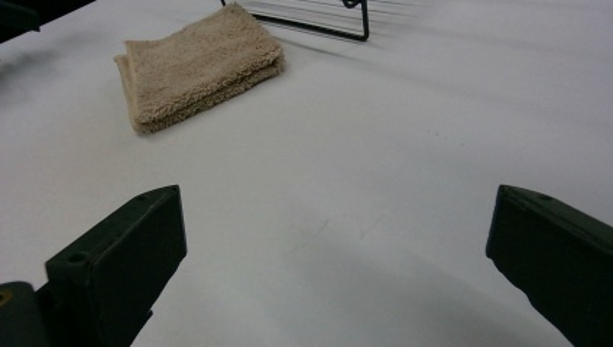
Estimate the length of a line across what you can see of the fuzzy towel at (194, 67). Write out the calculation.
Physical size ~ 13.2 cm
Edge pixels: (124, 92), (273, 39)
Size in pixels = sqrt((273 - 124)**2 + (92 - 39)**2) = 158 px
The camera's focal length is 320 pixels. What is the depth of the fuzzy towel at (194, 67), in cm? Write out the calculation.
Depth = focal length * physical size / size in pixels = 320 * 13.2 / 158 = 26.7 cm
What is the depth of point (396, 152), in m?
0.172
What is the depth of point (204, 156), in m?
0.204
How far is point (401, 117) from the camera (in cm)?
18.9
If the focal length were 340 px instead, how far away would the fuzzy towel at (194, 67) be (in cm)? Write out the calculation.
Depth = focal length * physical size / size in pixels = 340 * 13.2 / 158 = 28.4 cm
